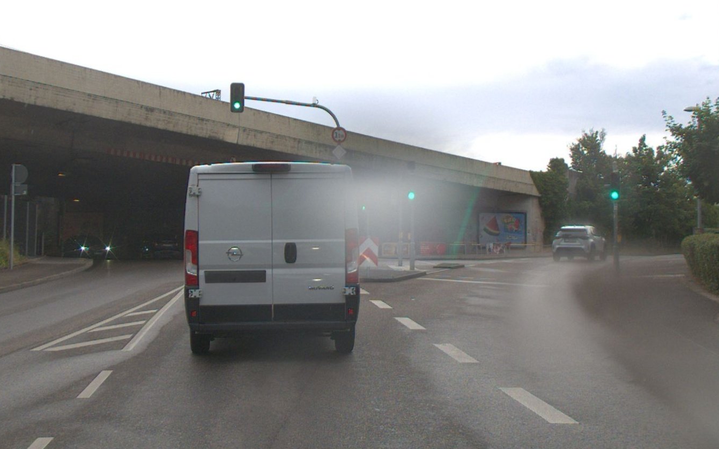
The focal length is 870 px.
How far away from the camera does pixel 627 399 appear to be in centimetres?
801

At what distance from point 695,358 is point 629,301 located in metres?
6.96

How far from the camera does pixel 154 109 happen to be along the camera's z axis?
35.9 m

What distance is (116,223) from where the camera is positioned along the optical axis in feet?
224

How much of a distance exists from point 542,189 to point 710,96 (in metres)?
38.9

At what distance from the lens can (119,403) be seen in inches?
290

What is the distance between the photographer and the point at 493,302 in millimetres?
17438

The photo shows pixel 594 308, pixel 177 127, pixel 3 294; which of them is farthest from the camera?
pixel 177 127

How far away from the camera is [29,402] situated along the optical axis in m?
7.49

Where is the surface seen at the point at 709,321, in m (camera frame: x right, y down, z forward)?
(5.06, 1.34, 12.85)

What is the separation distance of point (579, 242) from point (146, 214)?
40094 mm

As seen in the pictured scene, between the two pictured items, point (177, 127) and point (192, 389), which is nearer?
point (192, 389)

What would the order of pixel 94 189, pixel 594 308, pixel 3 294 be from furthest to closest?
pixel 94 189 > pixel 3 294 > pixel 594 308

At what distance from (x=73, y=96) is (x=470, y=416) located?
2858 cm

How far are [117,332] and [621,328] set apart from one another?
282 inches

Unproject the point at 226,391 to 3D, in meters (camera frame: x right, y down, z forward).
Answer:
(-1.26, 1.52, 8.18)

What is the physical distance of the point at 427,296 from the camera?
1854 centimetres

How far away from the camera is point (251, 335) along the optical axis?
10.4 m

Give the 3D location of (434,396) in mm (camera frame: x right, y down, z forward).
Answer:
(662, 1468, 7804)

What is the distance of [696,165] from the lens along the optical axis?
99.7 ft

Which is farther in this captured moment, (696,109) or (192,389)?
(696,109)

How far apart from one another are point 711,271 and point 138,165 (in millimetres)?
29597
